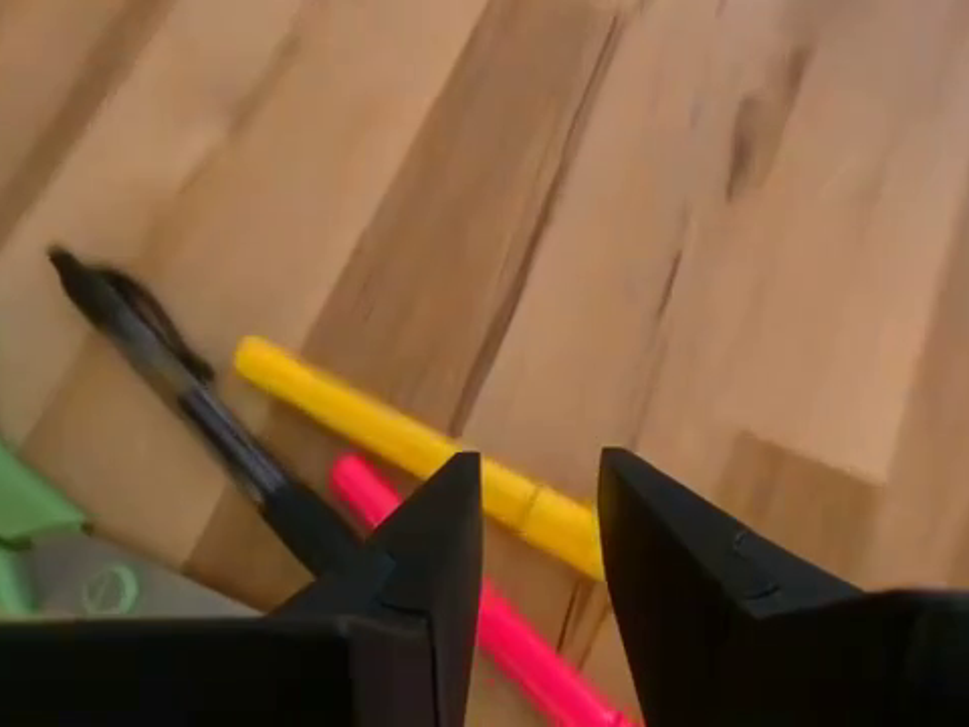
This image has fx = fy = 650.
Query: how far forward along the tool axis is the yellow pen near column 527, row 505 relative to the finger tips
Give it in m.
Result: 0.019 m
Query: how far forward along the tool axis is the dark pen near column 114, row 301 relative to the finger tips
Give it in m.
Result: 0.055 m
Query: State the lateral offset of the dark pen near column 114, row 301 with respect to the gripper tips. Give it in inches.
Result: 3.8 in left
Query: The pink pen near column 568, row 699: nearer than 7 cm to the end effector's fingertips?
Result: yes
